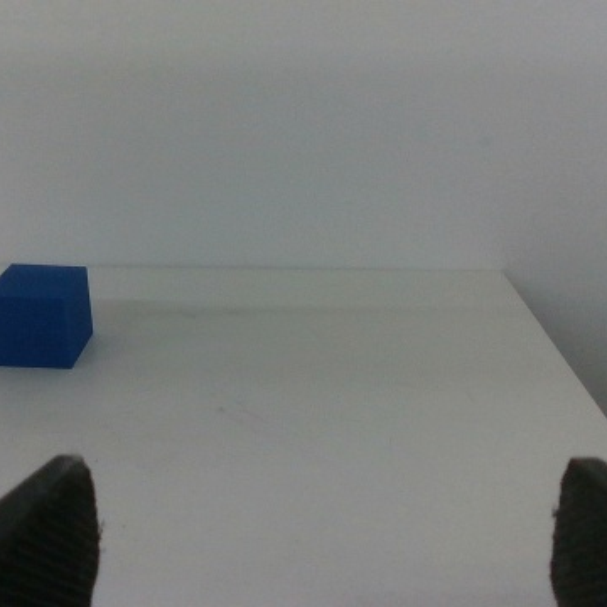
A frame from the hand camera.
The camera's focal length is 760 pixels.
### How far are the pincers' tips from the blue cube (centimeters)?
39.6

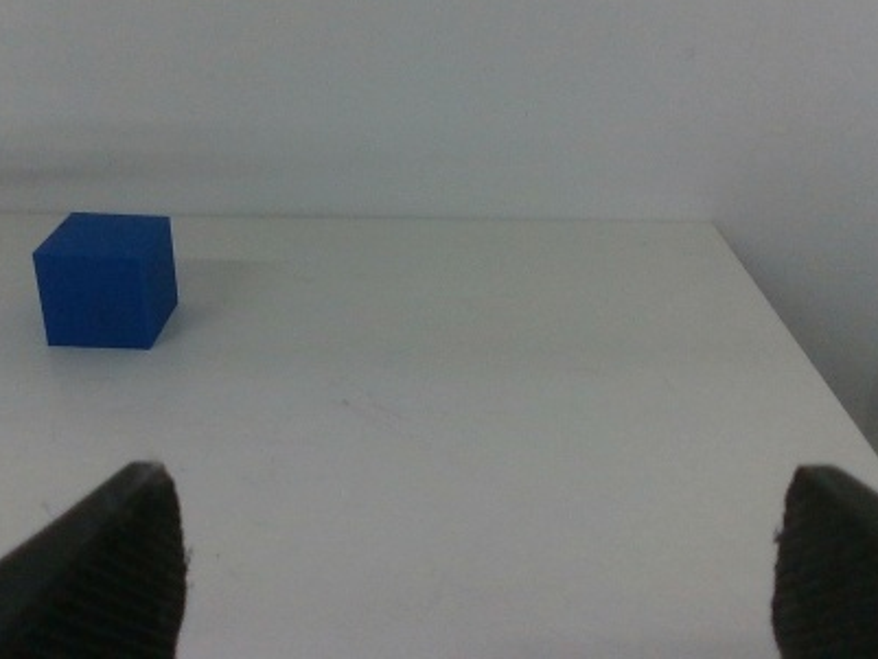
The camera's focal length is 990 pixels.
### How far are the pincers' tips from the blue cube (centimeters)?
39.5

